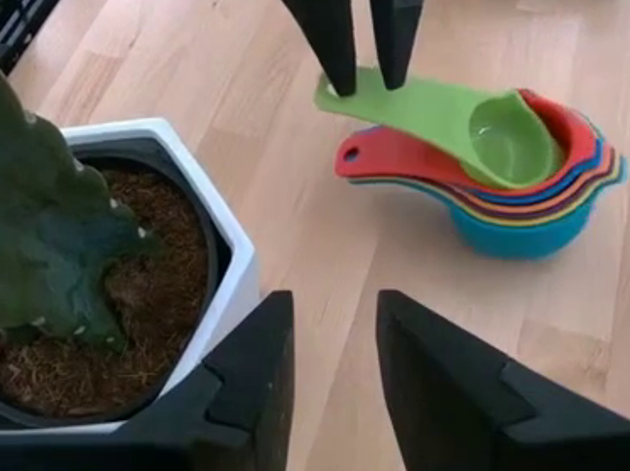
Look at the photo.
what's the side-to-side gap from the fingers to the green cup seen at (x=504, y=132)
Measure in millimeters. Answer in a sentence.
Centering the tool tip on the green cup seen at (x=504, y=132) calls for a sideways translation of 101 mm to the right.

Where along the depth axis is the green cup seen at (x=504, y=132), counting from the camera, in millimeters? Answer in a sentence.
The green cup seen at (x=504, y=132) appears at a camera distance of 284 mm.

